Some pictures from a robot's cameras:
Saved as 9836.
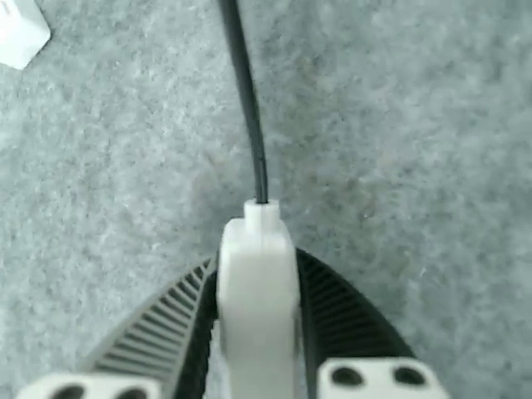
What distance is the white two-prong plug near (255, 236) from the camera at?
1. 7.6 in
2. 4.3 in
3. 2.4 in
2.
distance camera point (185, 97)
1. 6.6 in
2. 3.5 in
1.
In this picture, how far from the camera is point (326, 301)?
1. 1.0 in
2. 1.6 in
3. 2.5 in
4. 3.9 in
4.
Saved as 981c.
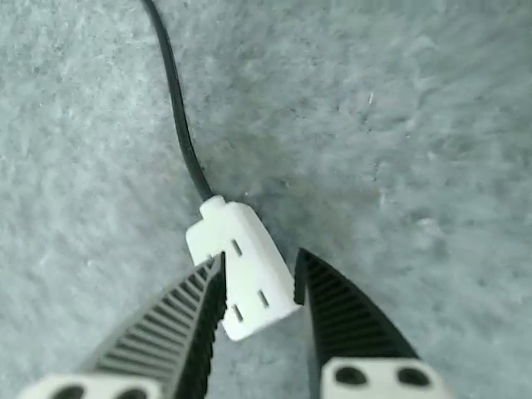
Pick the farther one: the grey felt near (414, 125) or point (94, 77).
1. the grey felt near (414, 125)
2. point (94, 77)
2.
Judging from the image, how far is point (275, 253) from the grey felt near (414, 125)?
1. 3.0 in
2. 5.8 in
1.
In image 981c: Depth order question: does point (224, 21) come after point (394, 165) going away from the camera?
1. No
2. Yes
2.
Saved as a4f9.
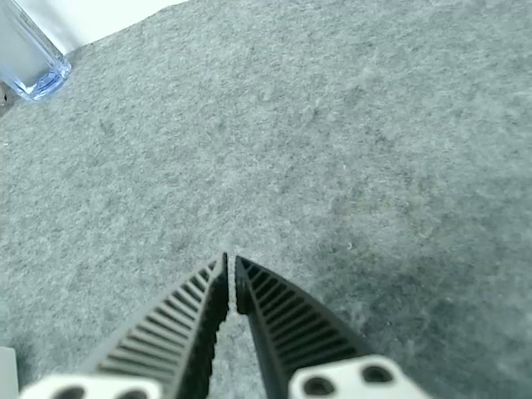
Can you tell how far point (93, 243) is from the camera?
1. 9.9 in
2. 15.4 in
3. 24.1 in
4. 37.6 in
1.
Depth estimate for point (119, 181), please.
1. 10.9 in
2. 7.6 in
1.
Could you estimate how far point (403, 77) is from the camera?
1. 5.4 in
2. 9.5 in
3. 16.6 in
2.
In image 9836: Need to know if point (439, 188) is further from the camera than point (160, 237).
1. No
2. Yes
1.
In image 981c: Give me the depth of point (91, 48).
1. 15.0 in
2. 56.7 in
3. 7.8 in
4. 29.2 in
3.
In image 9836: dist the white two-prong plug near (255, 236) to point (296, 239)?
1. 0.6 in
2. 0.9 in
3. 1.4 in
3.
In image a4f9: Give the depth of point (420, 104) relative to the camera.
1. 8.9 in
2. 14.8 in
1.
